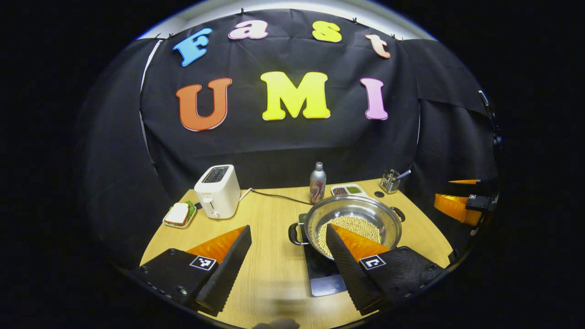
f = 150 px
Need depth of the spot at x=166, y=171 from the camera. 0.633 m.
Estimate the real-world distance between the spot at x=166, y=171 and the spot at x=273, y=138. 0.680 m.
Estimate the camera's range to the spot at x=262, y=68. 0.529 m.
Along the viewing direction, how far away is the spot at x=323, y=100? 0.628 m.
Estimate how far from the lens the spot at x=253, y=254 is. 0.351 m.
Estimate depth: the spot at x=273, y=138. 0.667 m.
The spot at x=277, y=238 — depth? 0.420 m.
